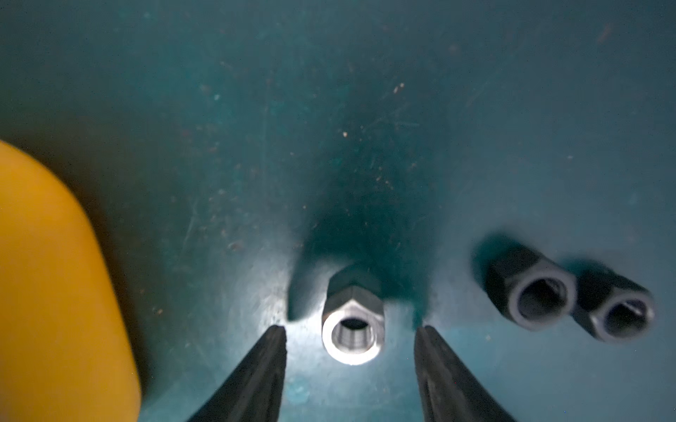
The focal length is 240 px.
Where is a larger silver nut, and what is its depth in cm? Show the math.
Pixel: (353, 315)
Edge pixels: (322, 325), (384, 325)
Size in the image = 384 - 322 = 62 px
True size ~ 2.3 cm
Depth = focal length * true size / size in the image = 240 * 2.3 / 62 = 8.9 cm
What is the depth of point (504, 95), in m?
0.081
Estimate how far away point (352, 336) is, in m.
0.095
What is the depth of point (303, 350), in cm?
10.8
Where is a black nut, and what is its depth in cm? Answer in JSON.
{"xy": [531, 289], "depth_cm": 9.2}
